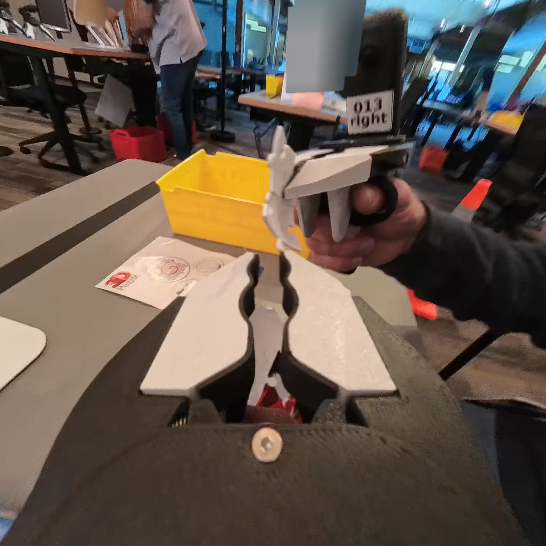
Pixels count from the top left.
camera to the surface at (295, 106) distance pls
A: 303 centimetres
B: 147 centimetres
B

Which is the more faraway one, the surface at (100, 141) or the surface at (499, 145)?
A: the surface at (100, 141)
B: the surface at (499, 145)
B

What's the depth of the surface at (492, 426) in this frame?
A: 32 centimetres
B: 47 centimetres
A

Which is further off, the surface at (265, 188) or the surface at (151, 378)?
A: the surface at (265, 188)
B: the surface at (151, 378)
A

